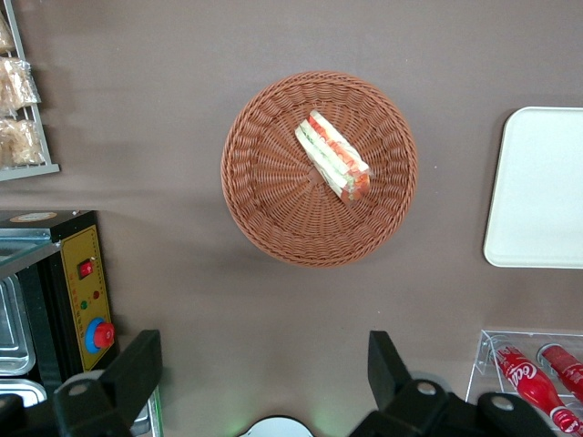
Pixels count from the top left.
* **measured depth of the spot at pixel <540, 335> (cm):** 65.0
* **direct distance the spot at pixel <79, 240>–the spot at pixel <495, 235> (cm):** 68.5
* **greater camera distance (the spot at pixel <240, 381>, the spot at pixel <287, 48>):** spot at pixel <240, 381>
